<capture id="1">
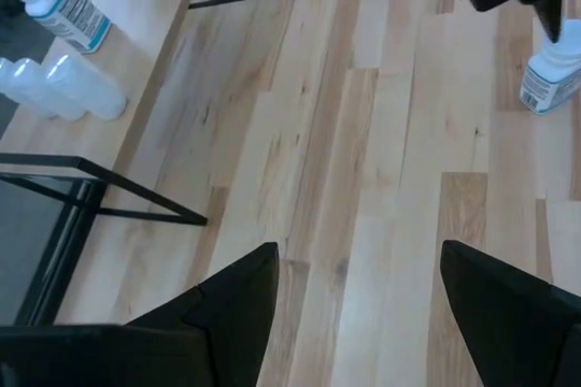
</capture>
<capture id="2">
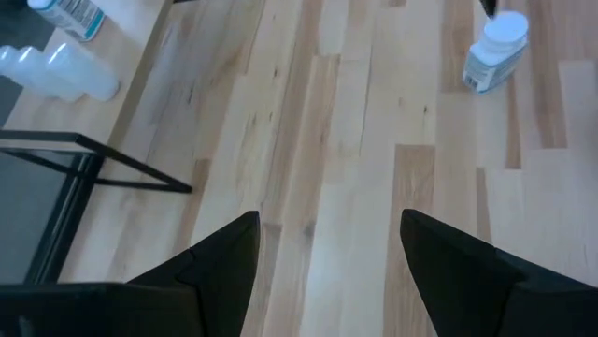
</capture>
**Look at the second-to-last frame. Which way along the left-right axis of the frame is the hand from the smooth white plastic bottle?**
right

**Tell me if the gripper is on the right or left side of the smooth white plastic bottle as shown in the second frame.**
right

